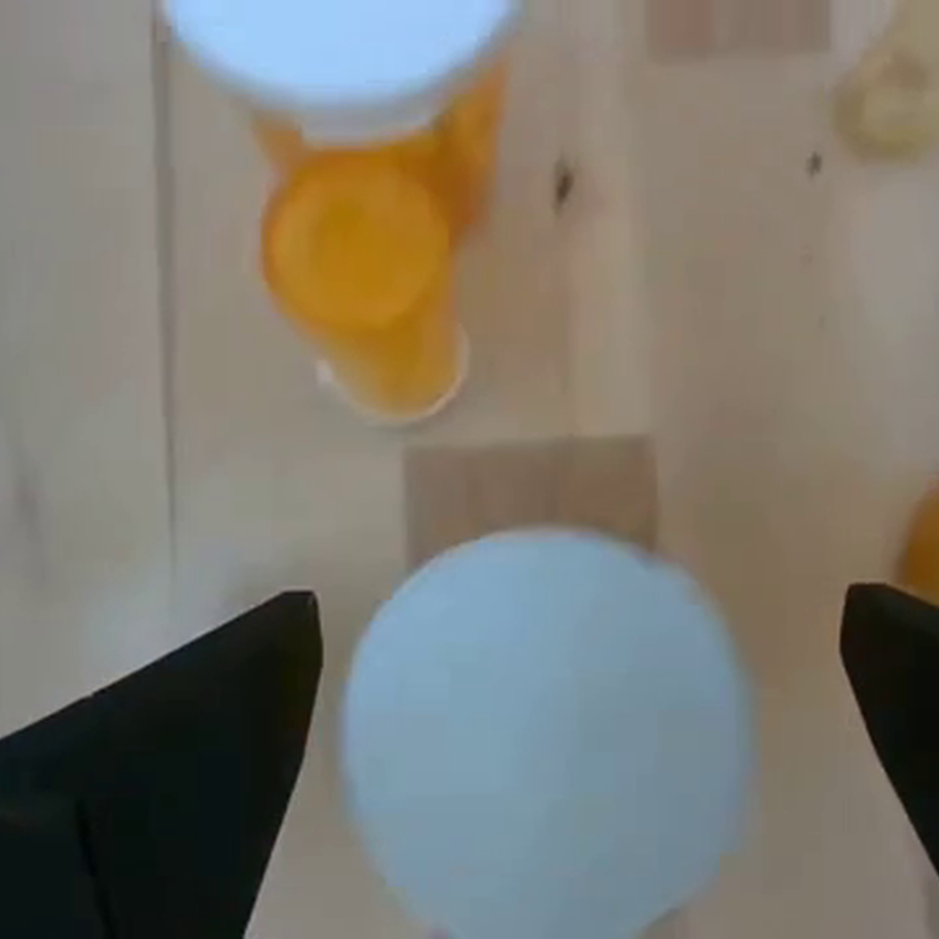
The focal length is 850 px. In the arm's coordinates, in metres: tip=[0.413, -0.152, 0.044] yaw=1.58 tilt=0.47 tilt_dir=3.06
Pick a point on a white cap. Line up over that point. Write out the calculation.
White cap: pixel (543, 726)
Spot straight below the gripper: (576, 625)
Error right in the image ≈ -0.007 m
Error up in the image ≈ -0.010 m
Image right, in the arm's axes = (cos(yaw), sin(yaw)) = (cos(1.58), sin(1.58)) = (-0.009, 1.000)
Image up, in the arm's axes = (-sin(yaw), cos(yaw)) = (-1.000, -0.009)
Move = error right × image right + error up × image up = -0.007 × (-0.009, 1.000) + (-0.010) × (-1.000, -0.009) = (0.010, -0.007) m
Goal = tip + move = (0.413, -0.152) + (0.010, -0.007) = (0.423, -0.159) m
Length of the move = √(0.010² + (-0.007)²) = 0.012 m
Lined up to begin with (within 0.02 m)? 0.012 < 0.02, so yes
